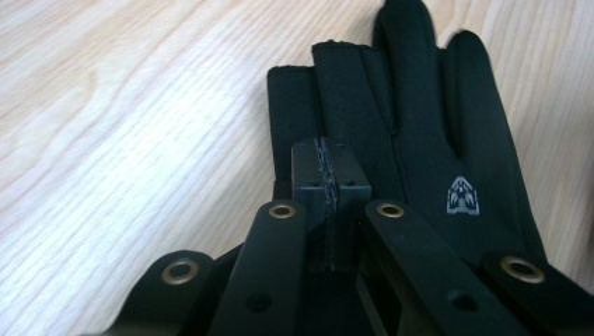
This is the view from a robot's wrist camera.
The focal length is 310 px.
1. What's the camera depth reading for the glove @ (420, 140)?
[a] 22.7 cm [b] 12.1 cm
b
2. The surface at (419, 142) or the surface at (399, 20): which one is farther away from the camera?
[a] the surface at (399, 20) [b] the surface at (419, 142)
a
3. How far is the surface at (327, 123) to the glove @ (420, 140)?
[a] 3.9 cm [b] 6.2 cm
a
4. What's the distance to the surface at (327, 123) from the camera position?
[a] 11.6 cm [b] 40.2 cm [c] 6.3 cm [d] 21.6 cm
a
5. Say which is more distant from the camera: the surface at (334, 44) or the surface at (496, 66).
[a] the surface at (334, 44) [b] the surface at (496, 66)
b
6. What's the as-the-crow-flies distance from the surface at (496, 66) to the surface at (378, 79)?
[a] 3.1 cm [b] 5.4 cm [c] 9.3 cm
c
